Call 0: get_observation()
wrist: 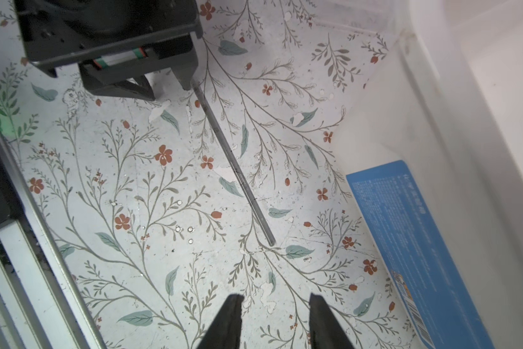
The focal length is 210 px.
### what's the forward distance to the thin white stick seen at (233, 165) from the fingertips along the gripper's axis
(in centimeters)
15.9

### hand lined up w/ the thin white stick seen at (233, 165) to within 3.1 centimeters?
nope

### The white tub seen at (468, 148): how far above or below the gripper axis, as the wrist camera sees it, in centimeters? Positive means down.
-6.5

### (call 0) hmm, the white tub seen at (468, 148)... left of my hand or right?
right

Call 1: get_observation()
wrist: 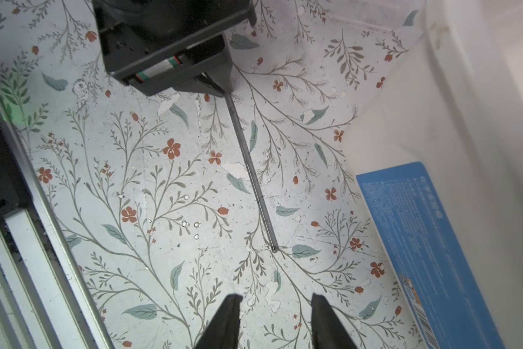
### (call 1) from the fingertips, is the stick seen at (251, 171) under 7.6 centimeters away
nope

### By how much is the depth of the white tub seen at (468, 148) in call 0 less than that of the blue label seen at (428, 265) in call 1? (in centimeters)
8.5

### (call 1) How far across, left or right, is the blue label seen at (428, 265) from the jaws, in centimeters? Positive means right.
11.6

